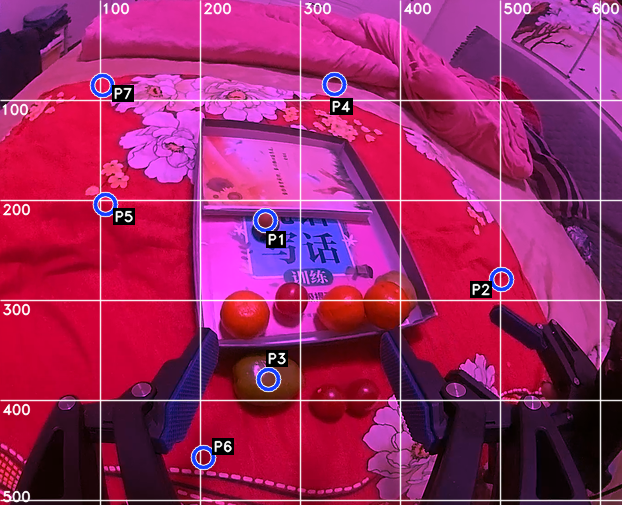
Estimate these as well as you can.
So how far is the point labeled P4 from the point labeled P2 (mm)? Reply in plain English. Somewhere around 625 millimeters.
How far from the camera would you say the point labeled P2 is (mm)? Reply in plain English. It's roughly 402 millimeters from the lens.
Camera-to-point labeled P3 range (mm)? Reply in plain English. The depth is 181 millimeters.
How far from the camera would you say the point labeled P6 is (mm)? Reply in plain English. Its depth is about 149 millimeters.
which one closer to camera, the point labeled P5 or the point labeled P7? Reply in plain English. The point labeled P5 sits closer.
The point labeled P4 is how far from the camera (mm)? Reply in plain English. 668 millimeters, roughly.
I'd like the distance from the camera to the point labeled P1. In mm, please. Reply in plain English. 271 millimeters.
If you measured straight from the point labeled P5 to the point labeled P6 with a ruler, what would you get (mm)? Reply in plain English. Just about 244 millimeters.
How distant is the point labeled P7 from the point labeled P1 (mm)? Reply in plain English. approx 416 millimeters
